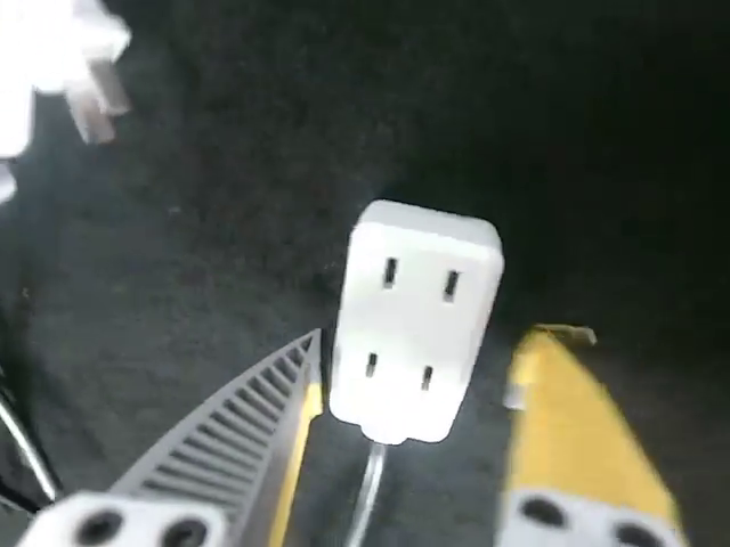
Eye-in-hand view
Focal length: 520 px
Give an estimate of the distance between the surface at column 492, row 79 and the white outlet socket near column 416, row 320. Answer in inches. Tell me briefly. They're about 2.1 inches apart.
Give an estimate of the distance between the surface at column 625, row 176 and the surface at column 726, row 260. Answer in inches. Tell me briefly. They're about 1.1 inches apart.
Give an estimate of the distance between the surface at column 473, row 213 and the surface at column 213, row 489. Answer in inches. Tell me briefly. They're about 3.1 inches apart.
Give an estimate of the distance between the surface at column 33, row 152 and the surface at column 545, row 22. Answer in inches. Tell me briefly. They're about 5.2 inches apart.
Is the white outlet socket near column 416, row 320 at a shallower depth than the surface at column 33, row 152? yes
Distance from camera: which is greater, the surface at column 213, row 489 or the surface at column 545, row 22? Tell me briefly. The surface at column 545, row 22, by depth.
